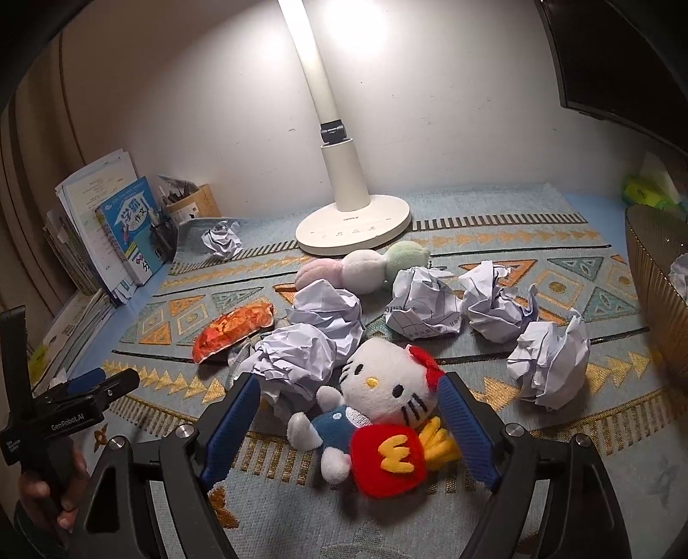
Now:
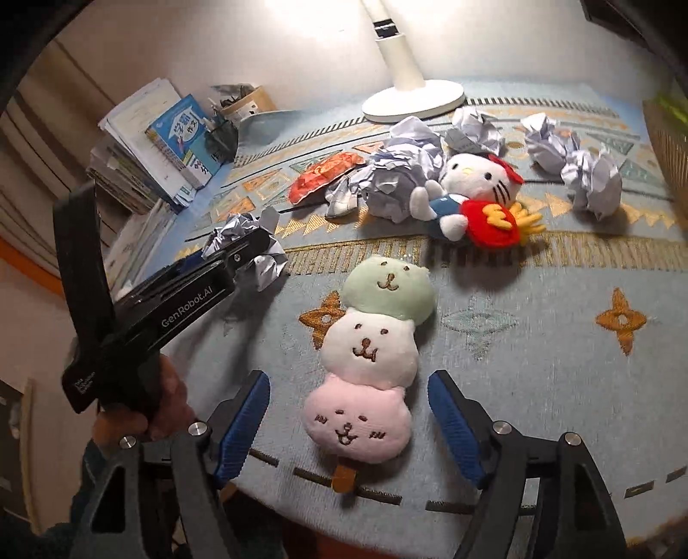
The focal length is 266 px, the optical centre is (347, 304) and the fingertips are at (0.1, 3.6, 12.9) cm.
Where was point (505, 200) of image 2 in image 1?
[419, 415]
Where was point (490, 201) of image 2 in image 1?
[396, 425]
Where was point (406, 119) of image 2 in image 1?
[319, 279]
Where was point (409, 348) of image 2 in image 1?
out of view
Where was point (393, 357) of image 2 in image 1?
out of view
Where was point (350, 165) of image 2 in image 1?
[254, 327]
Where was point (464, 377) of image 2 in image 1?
out of view
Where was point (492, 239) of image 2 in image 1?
[383, 488]
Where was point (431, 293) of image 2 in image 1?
[312, 518]
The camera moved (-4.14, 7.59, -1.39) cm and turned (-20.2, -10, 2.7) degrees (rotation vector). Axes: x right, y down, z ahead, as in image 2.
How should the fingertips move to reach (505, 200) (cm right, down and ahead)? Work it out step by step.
Match in image 1: (419, 415)
Lens distortion: too large to triangulate
Depth ~ 13.6 cm
Right of the camera ~ 10.0 cm
Down from the camera ~ -6.6 cm
Offset = (right, down, depth) - fingertips = (10.0, -6.6, 13.6) - (0.1, 3.6, 12.9) = (9.9, -10.2, 0.7) cm
Between the fingers? no
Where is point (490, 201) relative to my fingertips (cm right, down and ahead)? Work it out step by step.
Match in image 1: (396, 425)
Lens distortion: too large to triangulate
Depth ~ 13.6 cm
Right of the camera ~ 8.8 cm
Down from the camera ~ -6.3 cm
Offset = (right, down, depth) - fingertips = (8.8, -6.3, 13.6) - (0.1, 3.6, 12.9) = (8.7, -9.9, 0.7) cm
Between the fingers? no
